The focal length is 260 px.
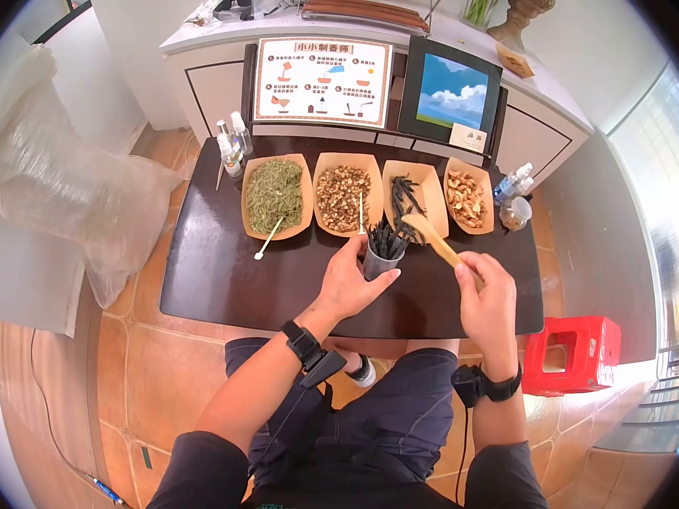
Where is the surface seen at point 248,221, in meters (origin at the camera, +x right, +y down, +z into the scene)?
(-0.153, -0.057, 0.418)

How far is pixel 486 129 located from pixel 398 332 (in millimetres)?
531

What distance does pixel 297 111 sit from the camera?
50.6 cm

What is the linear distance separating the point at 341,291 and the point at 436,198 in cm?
26.5

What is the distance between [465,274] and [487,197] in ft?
0.96

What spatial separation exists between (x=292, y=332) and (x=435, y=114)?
0.53 meters

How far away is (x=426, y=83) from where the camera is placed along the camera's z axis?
0.46m

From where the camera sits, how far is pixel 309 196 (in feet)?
1.45

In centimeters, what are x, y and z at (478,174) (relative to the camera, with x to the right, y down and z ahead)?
(31.0, -17.9, 49.9)

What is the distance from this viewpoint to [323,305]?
0.36m

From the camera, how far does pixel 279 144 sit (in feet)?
3.17

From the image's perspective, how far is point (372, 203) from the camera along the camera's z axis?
0.46m

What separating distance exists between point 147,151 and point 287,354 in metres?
1.52

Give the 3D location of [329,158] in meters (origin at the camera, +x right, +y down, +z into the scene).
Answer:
(-0.019, -0.185, 0.477)

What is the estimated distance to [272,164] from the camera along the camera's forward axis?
0.45 meters

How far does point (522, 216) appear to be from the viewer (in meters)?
0.44

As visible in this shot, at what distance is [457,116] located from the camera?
49.7cm

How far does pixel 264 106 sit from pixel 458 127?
44.5 cm
